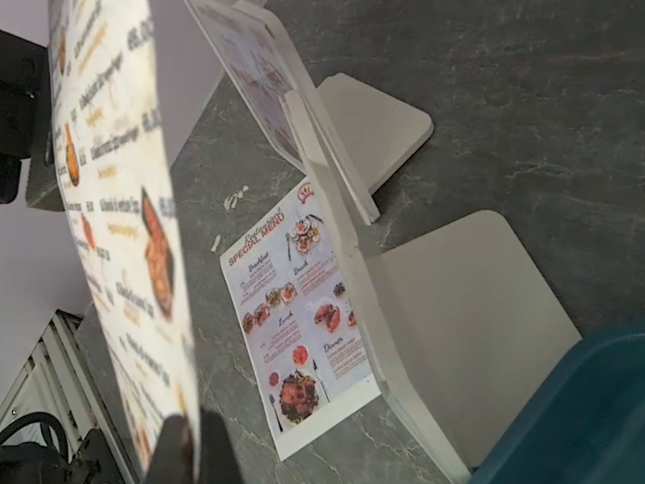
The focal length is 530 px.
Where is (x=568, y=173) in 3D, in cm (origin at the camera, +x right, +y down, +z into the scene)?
(16.7, -5.0, 43.3)

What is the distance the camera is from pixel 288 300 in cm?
52.9

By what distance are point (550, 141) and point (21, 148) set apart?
387 mm

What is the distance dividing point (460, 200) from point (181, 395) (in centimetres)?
41.0

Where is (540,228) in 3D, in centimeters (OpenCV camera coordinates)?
(14.7, -1.4, 43.2)

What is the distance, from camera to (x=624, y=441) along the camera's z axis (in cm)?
36.7

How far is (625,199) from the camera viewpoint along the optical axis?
0.410 meters

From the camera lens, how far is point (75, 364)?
68.4cm

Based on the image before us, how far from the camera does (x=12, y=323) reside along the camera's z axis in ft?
2.304

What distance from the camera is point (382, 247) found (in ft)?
1.624

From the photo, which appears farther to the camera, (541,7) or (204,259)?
(204,259)

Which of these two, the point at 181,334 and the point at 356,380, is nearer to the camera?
the point at 181,334

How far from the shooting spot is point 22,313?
27.84 inches

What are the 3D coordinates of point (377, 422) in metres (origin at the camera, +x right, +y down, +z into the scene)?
(0.034, 0.123, 0.449)

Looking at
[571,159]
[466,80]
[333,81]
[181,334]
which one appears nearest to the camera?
[181,334]

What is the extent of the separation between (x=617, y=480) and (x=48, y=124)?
1.150 ft

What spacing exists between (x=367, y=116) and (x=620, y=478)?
31.5 cm

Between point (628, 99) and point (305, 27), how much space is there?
1.164ft

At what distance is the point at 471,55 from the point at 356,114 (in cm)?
11.4

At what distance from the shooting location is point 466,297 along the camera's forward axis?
440 mm

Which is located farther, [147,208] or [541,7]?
[541,7]

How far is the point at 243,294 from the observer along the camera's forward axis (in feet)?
1.846

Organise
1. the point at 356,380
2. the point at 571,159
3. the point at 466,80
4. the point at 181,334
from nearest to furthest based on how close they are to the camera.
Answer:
1. the point at 181,334
2. the point at 571,159
3. the point at 356,380
4. the point at 466,80
